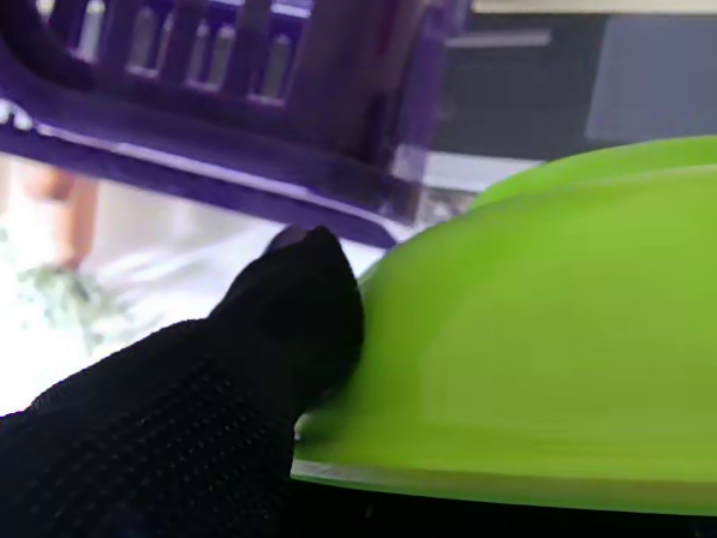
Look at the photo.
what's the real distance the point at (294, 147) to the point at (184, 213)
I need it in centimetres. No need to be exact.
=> 60 cm
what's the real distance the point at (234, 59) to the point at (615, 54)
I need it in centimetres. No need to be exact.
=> 46 cm
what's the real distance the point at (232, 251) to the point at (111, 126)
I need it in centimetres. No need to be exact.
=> 55 cm
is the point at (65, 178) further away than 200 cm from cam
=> No
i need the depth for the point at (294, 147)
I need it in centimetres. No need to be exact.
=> 19 cm
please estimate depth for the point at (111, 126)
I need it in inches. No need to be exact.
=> 8 in
